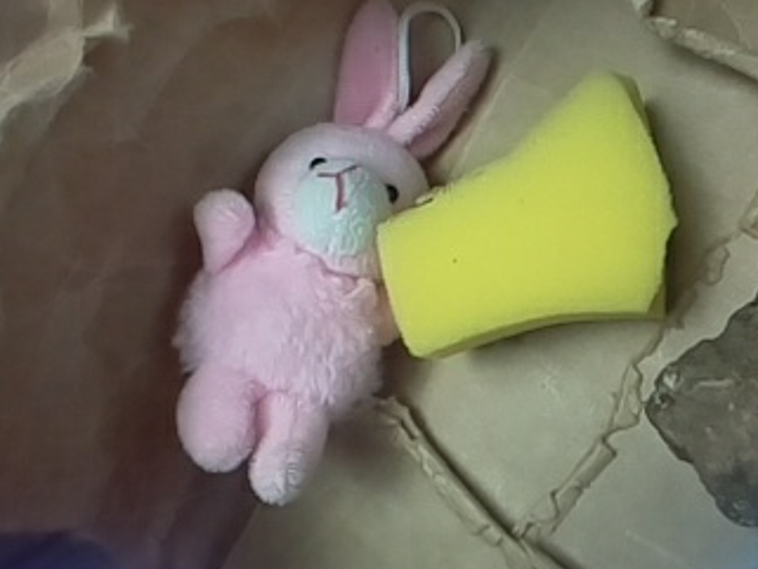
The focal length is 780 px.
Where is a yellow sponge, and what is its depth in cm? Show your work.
Location: (546, 218)
Edges: (378, 239), (669, 188)
Size in the image = √((669 - 378)² + (239 - 188)²) = 295 px
True size ≈ 5.2 cm
Distance = focal length · true size / size in the image = 780 · 5.2 / 295 = 13.7 cm
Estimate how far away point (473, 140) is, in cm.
17.6
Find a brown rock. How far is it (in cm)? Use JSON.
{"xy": [752, 419], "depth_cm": 12.0}
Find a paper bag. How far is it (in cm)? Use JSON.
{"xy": [3, 159], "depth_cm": 11.5}
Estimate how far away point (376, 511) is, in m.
0.173
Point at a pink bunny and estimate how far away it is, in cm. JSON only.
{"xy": [296, 317], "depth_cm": 15.1}
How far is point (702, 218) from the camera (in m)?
0.152
